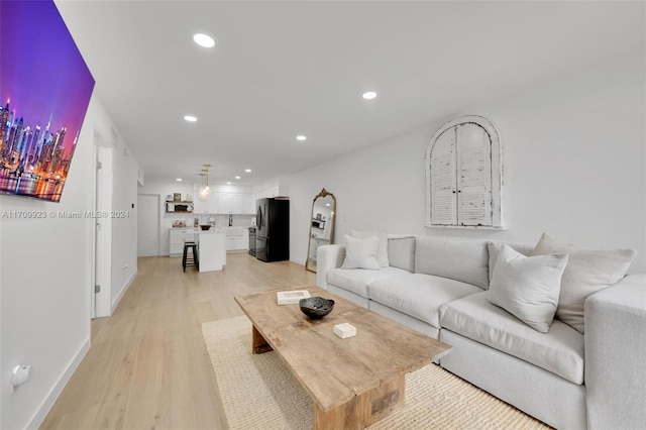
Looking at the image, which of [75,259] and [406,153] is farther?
[406,153]

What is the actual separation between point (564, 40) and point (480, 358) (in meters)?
2.18

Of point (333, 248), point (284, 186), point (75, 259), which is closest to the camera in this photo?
point (75, 259)

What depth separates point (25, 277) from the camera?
1.27 meters

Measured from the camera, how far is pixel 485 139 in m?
2.57

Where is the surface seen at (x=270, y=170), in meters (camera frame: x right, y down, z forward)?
(-1.29, -1.09, 6.03)

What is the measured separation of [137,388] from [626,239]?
3.58m

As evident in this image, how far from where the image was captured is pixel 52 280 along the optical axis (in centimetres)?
155

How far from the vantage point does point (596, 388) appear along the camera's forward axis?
1171mm

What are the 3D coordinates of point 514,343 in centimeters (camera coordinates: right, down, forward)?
(112, 75, 145)

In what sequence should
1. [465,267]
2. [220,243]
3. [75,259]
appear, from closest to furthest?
[75,259]
[465,267]
[220,243]

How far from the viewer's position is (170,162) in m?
5.04

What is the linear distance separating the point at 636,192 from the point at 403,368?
216 centimetres

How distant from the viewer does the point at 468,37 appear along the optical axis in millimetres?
1608

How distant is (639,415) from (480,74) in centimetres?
225

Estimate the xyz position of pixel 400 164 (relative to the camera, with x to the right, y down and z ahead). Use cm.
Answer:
(110, -72, 352)

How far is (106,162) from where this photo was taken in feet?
9.52

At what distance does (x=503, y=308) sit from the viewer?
1696 millimetres

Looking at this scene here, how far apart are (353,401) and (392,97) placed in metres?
2.43

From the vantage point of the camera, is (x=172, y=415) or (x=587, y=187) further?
(x=587, y=187)

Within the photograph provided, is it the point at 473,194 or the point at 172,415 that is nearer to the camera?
the point at 172,415

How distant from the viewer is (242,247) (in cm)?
866

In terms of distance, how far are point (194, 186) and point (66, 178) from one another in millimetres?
6863
